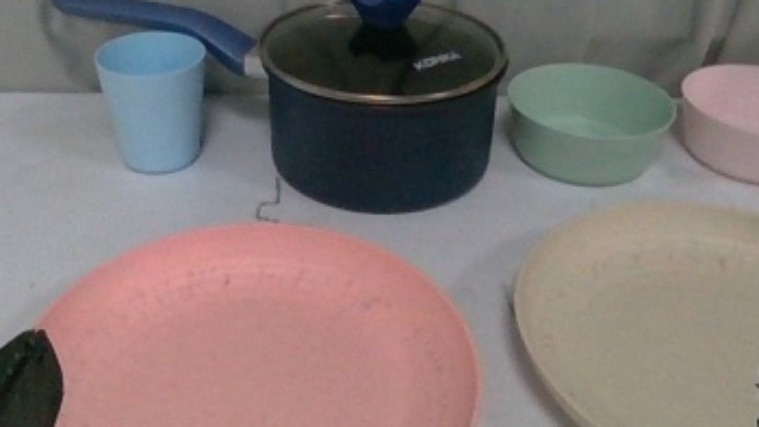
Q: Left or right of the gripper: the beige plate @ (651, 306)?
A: right
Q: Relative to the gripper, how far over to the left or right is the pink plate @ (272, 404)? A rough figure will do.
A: left: 3 centimeters
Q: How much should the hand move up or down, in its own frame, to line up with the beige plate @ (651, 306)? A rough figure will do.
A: down: 25 centimeters
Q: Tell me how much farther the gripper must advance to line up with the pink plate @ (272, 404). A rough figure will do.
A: 24 centimeters
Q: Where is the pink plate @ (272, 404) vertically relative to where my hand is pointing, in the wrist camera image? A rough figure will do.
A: down: 25 centimeters
